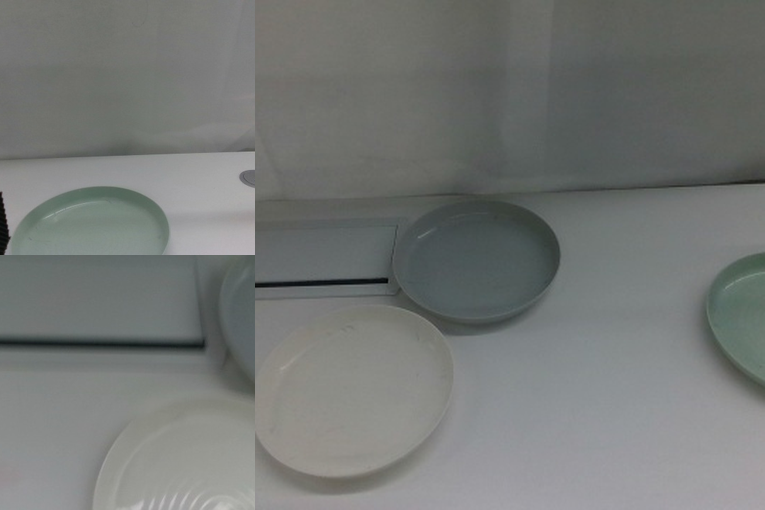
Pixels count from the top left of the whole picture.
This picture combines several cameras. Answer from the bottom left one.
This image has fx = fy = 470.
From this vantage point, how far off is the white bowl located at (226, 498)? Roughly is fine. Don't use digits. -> Thirty-five centimetres.
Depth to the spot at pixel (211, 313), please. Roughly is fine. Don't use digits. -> Forty-two centimetres.
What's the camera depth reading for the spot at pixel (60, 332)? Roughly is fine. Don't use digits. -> Forty centimetres.
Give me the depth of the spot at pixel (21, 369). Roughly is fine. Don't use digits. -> Thirty-eight centimetres.
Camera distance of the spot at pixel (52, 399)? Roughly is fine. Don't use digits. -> Thirty-seven centimetres.
